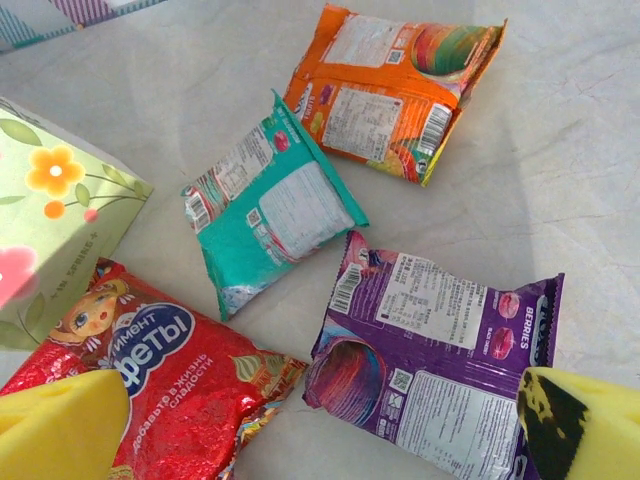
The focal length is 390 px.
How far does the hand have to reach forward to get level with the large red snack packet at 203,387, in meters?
0.131 m
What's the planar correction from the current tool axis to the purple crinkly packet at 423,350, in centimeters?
right by 6.2 cm, then down by 8.7 cm
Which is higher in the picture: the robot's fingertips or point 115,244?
point 115,244
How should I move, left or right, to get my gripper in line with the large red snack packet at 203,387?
left
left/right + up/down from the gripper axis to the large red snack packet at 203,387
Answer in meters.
left by 0.080 m, then down by 0.138 m
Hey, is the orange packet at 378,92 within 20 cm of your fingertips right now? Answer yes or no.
no
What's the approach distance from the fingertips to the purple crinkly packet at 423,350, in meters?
0.111 m
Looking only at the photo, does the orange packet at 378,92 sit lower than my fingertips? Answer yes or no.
no
